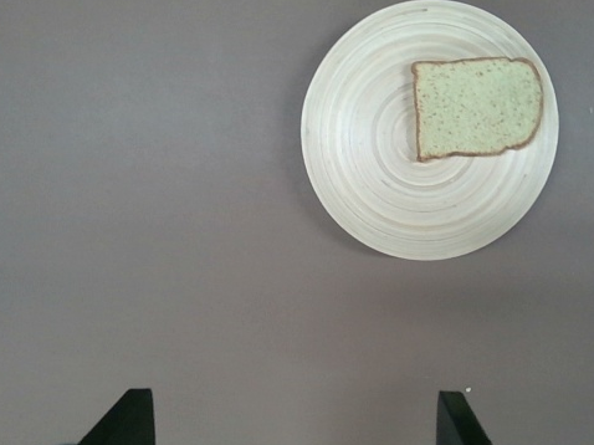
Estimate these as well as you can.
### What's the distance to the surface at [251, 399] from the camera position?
66.9 cm

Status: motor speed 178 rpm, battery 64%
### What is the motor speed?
178 rpm

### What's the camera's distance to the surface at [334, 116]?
58.9 cm

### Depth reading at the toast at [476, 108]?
55.8 cm

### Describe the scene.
A slice of bread with a brown crust lies on a round, pale plate with a ringed pattern, at the upper right of a plain grey surface. Two dark gripper fingertips show at the bottom edge, and the rest of the surface is mostly empty.

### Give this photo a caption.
A slice of bread rests on a round pale plate on a grey surface.

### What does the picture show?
It shows a slice of bread on a pale round plate, seen from above, with a gripper's dark fingertips at the bottom edge.

